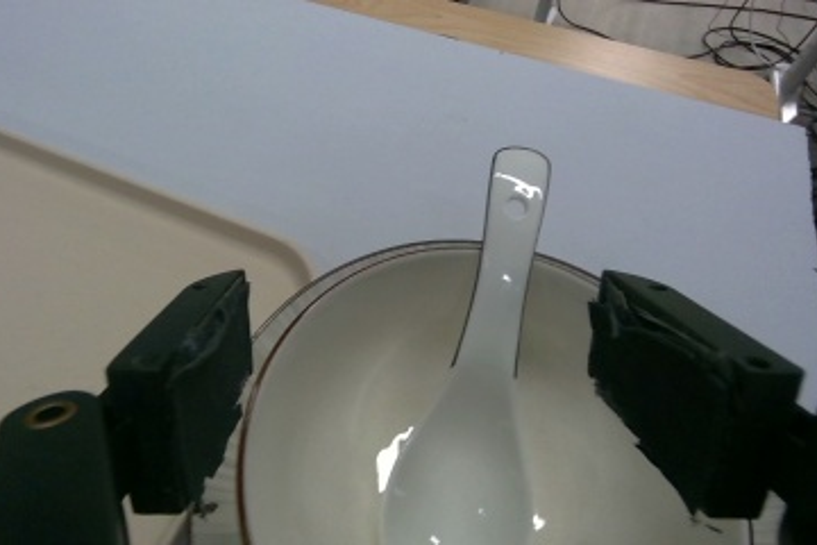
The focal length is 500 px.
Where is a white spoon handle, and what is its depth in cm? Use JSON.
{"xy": [498, 323], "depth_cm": 15.2}
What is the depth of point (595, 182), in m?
0.28
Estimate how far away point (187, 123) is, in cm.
29.5
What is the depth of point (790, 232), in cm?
25.8
